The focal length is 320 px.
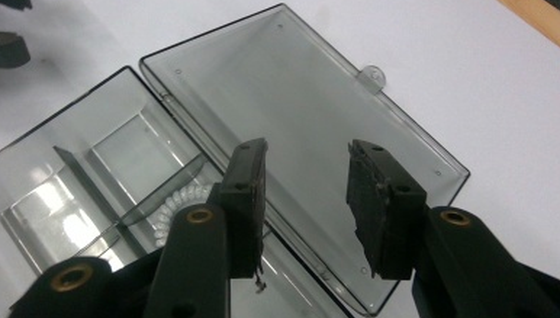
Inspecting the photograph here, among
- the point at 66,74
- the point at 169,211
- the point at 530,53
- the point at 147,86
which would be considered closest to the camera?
the point at 147,86

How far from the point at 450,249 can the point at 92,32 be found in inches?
10.38

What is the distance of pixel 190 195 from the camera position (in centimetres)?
19.4

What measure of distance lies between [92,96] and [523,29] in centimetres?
31.5

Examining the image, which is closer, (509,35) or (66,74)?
(66,74)

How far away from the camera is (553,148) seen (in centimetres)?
22.2

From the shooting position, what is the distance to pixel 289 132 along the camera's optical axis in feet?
0.703

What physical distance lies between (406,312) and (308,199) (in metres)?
0.087

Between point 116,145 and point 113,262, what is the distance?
72 millimetres

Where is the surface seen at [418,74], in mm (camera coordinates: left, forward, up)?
(-103, 233, 63)

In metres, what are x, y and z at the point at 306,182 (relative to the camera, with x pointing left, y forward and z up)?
(-0.017, 0.205, -0.015)

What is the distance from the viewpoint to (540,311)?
0.047 m

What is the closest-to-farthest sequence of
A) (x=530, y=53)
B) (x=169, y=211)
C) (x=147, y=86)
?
(x=147, y=86) → (x=169, y=211) → (x=530, y=53)

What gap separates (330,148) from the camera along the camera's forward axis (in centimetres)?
21.3

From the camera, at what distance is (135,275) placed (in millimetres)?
64

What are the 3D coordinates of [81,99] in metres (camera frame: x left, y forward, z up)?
(0.105, 0.165, 0.032)

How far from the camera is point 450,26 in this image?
0.811 ft

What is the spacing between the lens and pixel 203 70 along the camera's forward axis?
0.735 feet

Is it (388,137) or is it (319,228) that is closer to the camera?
(319,228)

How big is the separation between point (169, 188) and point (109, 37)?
0.129 metres

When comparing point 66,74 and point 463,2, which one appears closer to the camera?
point 66,74

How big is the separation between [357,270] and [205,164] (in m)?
0.114

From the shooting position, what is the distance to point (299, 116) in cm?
21.8
